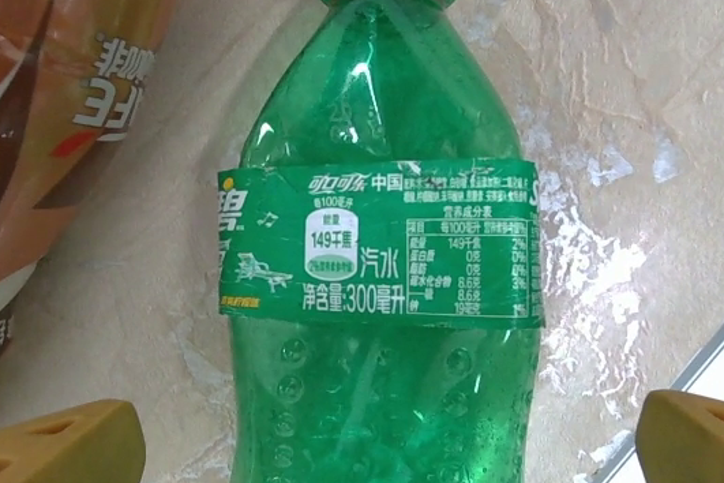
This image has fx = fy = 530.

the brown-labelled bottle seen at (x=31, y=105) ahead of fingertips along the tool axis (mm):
22
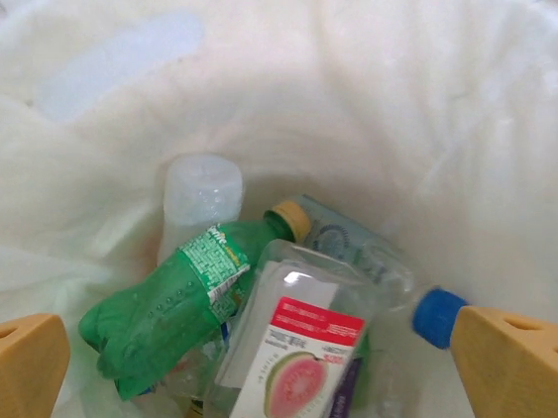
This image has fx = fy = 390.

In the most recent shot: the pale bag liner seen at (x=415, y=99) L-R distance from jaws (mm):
right by 81
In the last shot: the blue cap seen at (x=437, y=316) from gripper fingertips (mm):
162
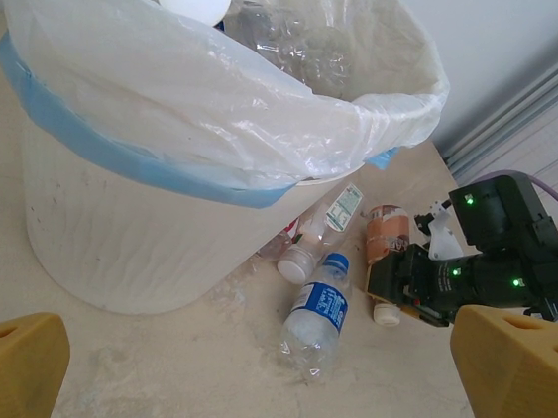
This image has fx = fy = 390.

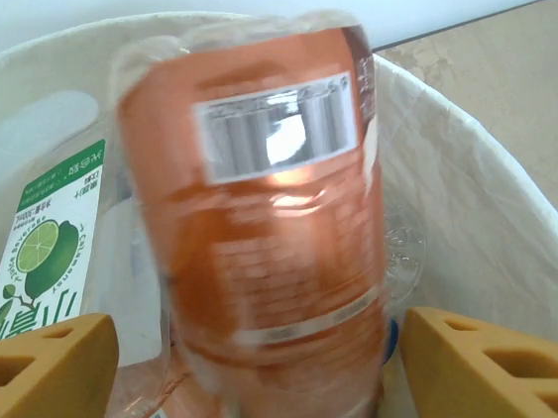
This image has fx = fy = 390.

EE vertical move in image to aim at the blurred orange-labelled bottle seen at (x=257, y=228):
up
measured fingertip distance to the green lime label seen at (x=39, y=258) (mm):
99
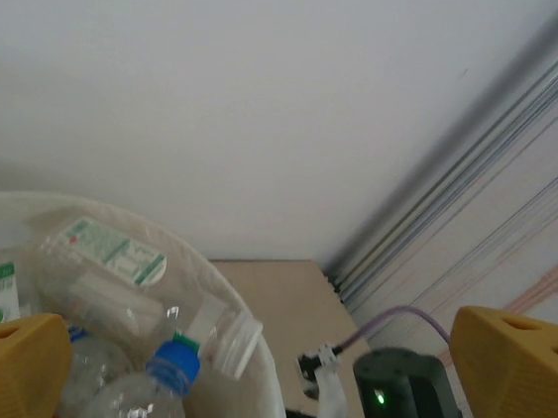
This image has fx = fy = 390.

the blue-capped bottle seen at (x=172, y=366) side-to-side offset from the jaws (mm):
left by 49
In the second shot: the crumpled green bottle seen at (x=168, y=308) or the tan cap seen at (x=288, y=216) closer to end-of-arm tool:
crumpled green bottle
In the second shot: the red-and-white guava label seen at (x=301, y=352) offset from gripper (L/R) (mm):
right by 25
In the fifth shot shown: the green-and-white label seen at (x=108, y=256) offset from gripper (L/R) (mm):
left by 99
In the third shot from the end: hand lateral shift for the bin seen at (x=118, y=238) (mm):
left by 86
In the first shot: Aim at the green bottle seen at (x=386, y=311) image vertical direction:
up
